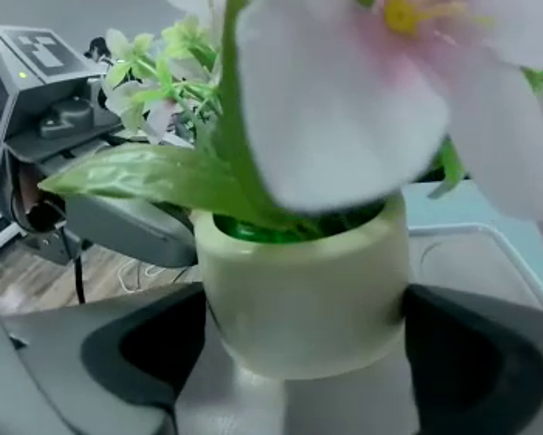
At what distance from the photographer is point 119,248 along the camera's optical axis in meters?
0.11

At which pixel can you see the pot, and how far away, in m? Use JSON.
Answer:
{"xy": [302, 293], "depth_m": 0.064}

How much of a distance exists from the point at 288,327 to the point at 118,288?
152.8 cm

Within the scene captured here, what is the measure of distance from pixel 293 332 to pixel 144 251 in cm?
8.1

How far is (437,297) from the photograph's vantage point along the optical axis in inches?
2.47

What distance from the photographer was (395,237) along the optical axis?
66 mm

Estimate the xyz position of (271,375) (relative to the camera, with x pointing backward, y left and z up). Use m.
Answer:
(-0.081, 0.002, -0.058)

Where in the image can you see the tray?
[503, 256]

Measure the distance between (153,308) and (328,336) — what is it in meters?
0.05

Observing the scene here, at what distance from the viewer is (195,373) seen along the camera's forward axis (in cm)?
17.8

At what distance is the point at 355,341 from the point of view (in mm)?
71

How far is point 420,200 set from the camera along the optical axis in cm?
30.3

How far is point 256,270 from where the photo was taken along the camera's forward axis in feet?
0.21

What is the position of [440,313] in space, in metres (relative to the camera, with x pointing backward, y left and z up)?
(-0.057, -0.047, -0.030)

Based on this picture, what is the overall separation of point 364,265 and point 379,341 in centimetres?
3.5

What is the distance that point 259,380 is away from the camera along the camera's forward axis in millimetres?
167
